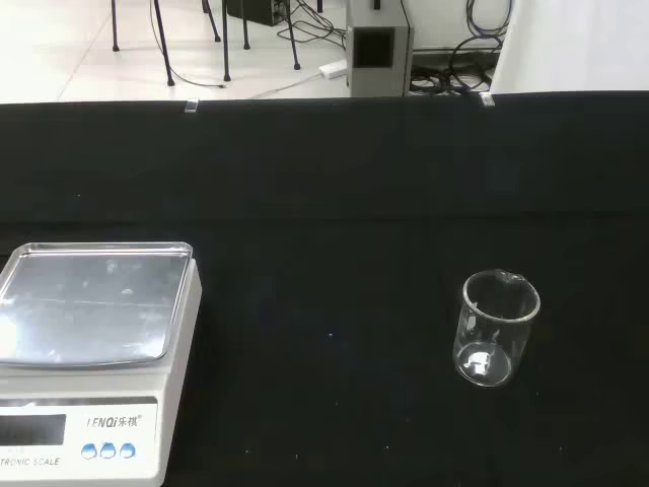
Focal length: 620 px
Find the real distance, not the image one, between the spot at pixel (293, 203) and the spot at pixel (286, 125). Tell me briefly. Around 207 millimeters, point to point.
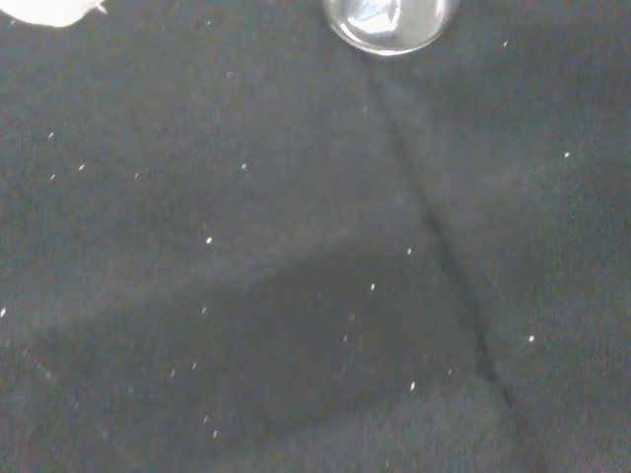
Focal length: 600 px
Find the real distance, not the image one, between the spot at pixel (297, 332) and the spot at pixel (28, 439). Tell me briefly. Around 103 millimeters, point to point.
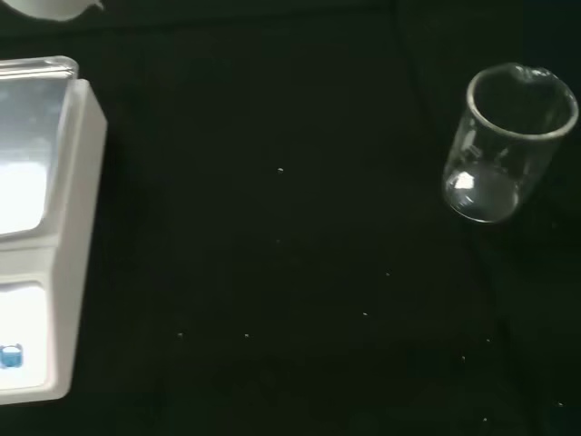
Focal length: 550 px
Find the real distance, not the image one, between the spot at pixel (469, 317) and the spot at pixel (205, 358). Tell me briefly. Around 180 millimeters, point to point.
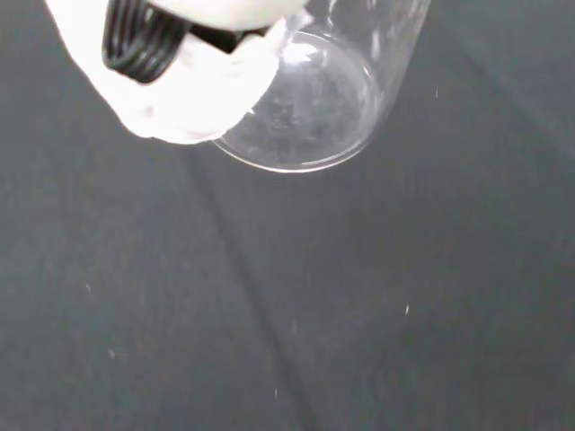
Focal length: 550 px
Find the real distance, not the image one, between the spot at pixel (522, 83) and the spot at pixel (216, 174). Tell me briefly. Around 238 millimeters, point to point.
